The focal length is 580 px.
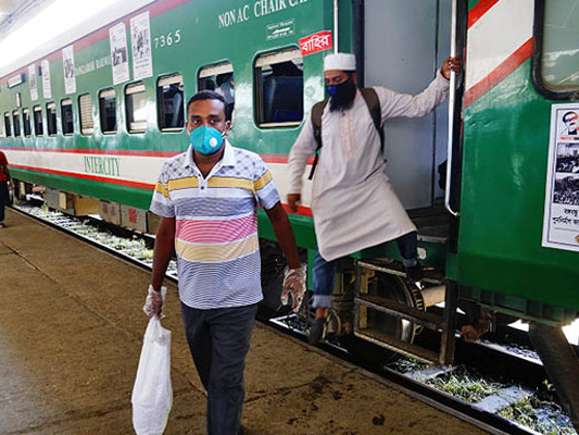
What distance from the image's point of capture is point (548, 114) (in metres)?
2.82

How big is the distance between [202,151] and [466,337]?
81.0 inches

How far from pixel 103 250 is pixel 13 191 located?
26.5 ft

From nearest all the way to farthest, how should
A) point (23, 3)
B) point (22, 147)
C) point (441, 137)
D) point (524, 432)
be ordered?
point (524, 432) < point (441, 137) < point (22, 147) < point (23, 3)

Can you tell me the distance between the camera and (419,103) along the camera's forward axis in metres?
3.57

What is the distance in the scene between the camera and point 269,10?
4311 mm

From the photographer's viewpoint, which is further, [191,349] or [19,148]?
[19,148]

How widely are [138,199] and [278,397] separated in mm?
4008

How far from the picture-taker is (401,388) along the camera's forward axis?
3724 mm

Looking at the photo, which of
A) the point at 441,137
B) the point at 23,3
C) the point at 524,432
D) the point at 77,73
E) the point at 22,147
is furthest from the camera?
the point at 23,3

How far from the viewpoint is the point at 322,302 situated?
4.10m

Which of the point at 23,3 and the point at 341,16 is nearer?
the point at 341,16

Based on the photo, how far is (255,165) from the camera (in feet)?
8.99

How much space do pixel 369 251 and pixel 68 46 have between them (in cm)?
670

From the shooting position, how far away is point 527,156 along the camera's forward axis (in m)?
2.91

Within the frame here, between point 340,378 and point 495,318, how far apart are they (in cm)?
108

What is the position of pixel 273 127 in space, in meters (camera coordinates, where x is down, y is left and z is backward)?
(-0.70, 0.13, -4.52)

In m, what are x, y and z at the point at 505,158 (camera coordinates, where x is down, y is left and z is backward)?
(-0.30, -1.10, -3.01)

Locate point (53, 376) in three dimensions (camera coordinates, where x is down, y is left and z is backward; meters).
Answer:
(1.12, 1.65, -3.97)

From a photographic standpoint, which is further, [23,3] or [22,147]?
[23,3]

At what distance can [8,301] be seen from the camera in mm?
5741

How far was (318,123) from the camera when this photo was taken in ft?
12.8

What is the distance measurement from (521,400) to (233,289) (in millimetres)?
2632
